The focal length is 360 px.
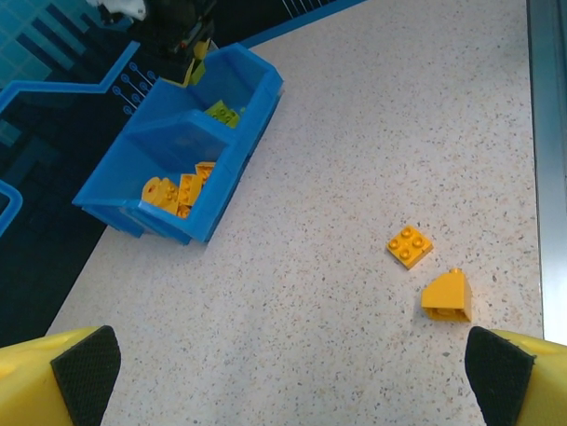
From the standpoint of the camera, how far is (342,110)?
517mm

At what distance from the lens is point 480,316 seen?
28.1 cm

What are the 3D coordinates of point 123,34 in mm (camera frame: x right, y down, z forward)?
(-343, -383, 774)

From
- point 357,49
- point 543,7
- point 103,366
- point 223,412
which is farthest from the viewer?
point 357,49

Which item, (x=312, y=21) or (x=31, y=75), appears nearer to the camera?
(x=31, y=75)

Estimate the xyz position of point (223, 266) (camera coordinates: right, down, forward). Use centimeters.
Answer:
(-7.7, 6.9, 47.2)

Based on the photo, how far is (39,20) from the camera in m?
0.65

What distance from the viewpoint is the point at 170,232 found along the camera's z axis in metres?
0.50

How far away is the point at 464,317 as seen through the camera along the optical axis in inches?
11.10

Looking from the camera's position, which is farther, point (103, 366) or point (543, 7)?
point (543, 7)

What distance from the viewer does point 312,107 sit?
55.9 cm

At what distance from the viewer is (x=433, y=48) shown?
48.5 centimetres

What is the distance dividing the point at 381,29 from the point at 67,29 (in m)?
0.58

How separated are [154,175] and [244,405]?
44.9cm

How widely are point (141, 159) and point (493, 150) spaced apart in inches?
21.37

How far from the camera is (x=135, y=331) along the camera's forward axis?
497 millimetres

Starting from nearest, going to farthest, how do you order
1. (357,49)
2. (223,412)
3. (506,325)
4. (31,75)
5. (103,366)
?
(103,366) → (506,325) → (223,412) → (357,49) → (31,75)

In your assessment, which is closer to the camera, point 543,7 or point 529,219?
point 529,219

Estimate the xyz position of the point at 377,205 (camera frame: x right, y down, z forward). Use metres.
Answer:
(0.102, -0.008, 0.393)

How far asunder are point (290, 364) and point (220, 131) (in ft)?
1.06

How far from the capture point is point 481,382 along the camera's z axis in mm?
86

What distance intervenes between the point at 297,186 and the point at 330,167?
5.1 centimetres

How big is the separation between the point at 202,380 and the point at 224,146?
306 millimetres
